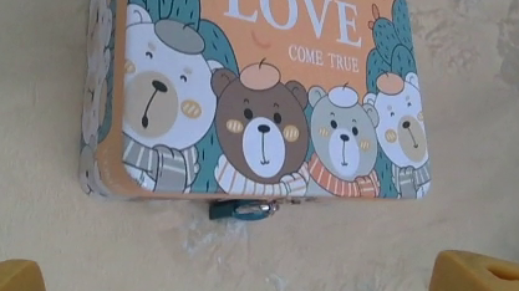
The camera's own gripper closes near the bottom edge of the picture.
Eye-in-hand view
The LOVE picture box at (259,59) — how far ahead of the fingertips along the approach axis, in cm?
14.3cm.

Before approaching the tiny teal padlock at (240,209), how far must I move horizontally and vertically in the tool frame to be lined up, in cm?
Right 0.2cm, down 8.8cm.

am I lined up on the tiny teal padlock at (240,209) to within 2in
No.

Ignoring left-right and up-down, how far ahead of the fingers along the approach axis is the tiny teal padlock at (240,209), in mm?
132mm.

